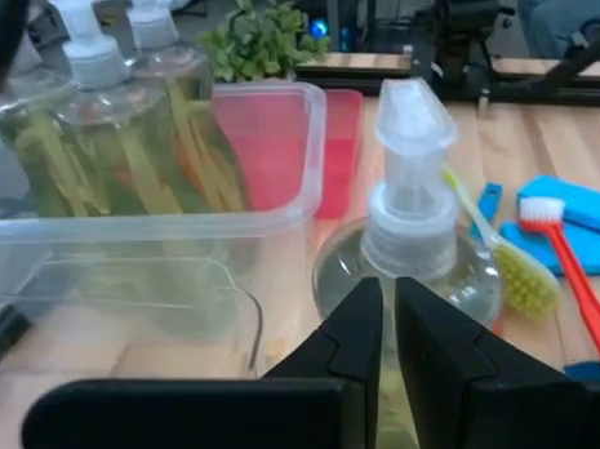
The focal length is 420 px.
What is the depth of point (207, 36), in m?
0.51
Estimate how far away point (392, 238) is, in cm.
11.1
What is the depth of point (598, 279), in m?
0.36
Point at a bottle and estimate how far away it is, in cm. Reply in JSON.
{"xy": [409, 241], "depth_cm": 11.1}
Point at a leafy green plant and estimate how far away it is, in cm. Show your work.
Pixel: (258, 45)
Edges: (227, 17), (292, 74)
Size in pixels = √((292 - 227)² + (74 - 17)²) = 86 px
Real size ≈ 10.2 cm
Distance = focal length × real size / size in pixels = 420 × 10.2 / 86 = 49.8 cm
